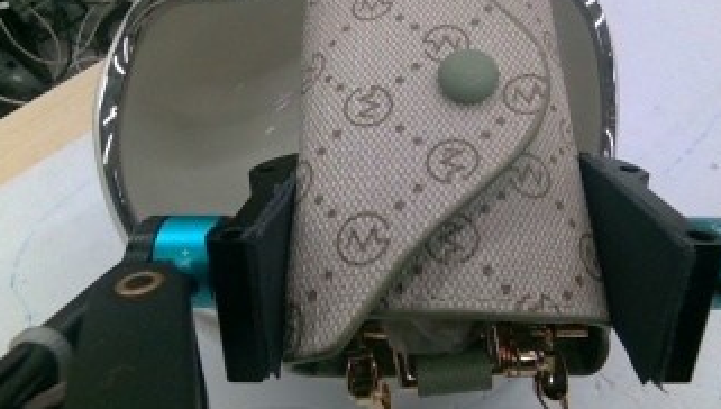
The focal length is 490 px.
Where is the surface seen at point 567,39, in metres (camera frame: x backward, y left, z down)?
(-0.127, -0.056, -0.045)

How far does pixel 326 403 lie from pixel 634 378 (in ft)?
0.335

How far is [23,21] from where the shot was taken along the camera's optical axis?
122.9 cm

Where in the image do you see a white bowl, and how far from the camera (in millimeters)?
(187,104), 133 millimeters

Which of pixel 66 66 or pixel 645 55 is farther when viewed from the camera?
pixel 66 66

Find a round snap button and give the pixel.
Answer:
(468,79)

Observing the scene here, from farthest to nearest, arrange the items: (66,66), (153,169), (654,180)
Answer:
(66,66) → (654,180) → (153,169)

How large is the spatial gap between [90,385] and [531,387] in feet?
0.474

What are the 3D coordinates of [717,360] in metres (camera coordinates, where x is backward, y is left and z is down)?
(-0.154, -0.118, 0.052)

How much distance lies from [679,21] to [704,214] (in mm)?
107

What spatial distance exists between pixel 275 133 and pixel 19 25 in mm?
1372

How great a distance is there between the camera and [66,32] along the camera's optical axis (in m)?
1.283

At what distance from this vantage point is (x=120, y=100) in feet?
0.365

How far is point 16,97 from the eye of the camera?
47.97 inches

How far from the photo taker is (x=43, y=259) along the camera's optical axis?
0.738 ft

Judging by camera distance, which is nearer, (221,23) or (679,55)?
(221,23)

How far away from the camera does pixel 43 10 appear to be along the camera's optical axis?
1252mm

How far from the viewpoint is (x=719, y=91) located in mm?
200

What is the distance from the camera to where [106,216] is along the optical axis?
0.747 feet

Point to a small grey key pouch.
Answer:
(430, 129)
